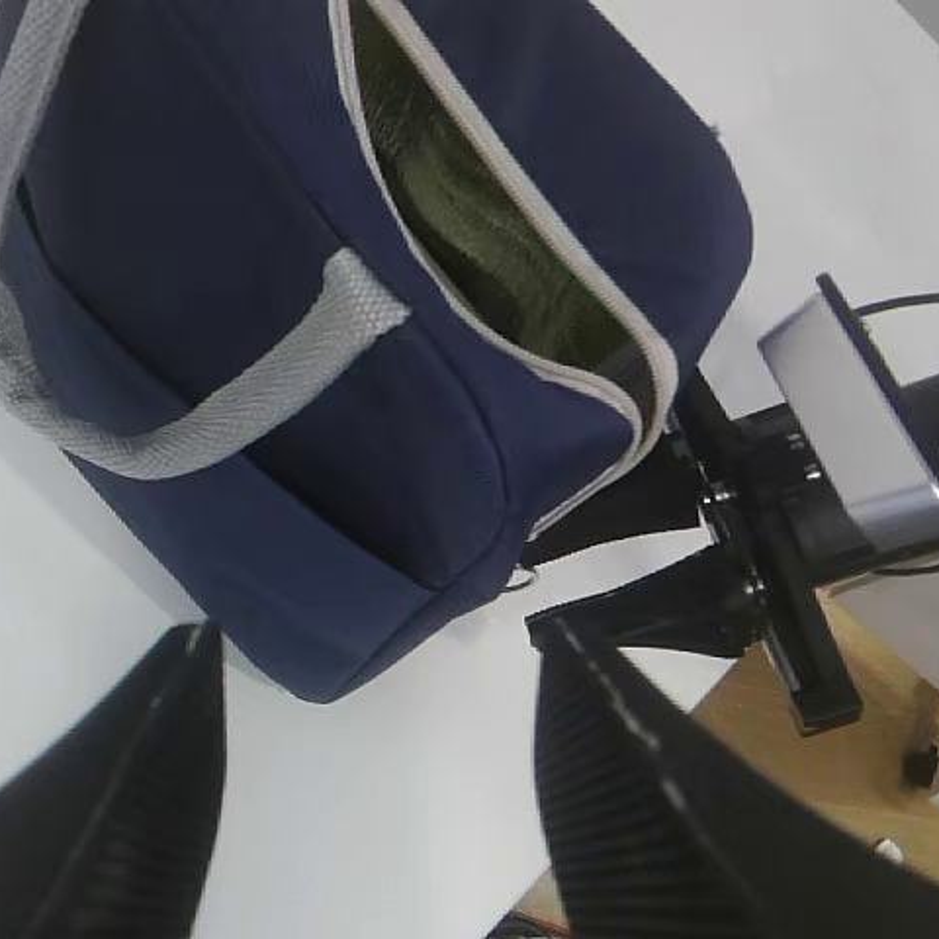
In this picture, how far from the camera is the grey handle strap in metres?
Answer: 0.192m
Homework: given the wrist camera view, must the robot's hand move up or down to point directly at the grey handle strap?
Answer: up
Which way, and how far, should the hand shift sideways to be centered on the grey handle strap in metres?
Answer: left 0.005m
